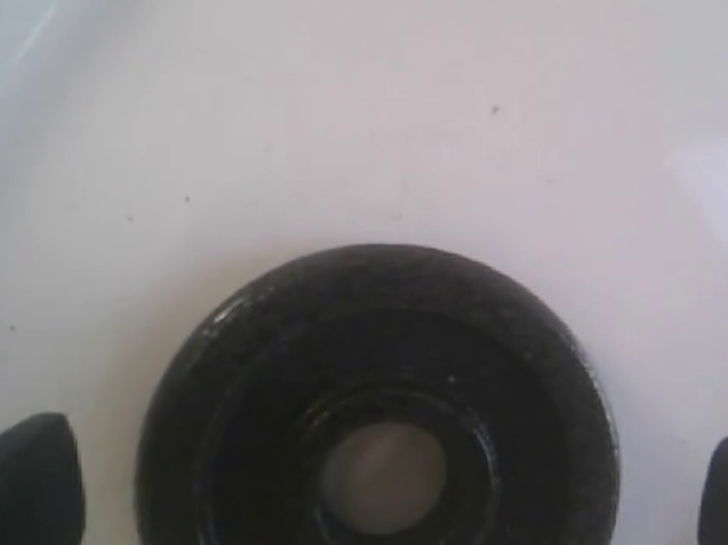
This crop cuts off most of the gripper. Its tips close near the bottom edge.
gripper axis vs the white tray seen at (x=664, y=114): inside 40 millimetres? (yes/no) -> no
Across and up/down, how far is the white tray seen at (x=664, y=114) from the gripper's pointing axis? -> 5.2 centimetres to the right, 5.5 centimetres up
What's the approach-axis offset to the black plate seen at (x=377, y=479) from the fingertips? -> approx. 2.7 centimetres
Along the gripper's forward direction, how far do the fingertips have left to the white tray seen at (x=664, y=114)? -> approx. 5.9 centimetres
